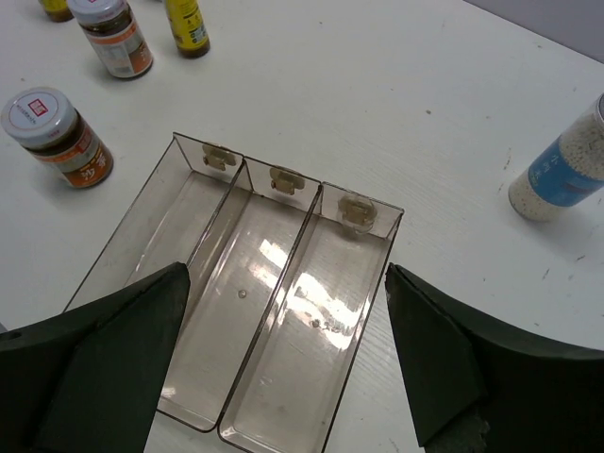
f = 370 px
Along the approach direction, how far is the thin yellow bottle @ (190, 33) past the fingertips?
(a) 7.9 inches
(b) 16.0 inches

b

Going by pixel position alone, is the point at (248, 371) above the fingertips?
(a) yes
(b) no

b

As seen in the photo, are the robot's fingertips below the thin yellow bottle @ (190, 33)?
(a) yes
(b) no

a

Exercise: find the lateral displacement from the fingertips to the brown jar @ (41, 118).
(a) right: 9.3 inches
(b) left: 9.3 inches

b

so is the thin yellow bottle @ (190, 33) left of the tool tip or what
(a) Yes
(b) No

a

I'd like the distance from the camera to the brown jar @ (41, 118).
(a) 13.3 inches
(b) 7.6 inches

a

